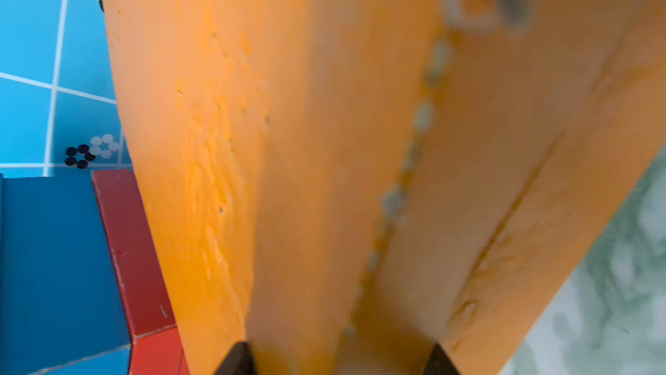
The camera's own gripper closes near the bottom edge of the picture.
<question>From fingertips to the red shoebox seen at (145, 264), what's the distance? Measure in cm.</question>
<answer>~29.4 centimetres.</answer>
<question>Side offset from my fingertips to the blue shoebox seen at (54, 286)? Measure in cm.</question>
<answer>22.2 centimetres left.</answer>
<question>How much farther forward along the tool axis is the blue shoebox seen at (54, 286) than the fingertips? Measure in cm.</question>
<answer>~15.5 centimetres.</answer>
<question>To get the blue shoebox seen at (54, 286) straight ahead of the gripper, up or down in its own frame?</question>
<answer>Down.</answer>
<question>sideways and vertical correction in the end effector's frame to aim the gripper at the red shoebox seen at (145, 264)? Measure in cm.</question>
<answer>16.7 centimetres left, 14.5 centimetres down.</answer>
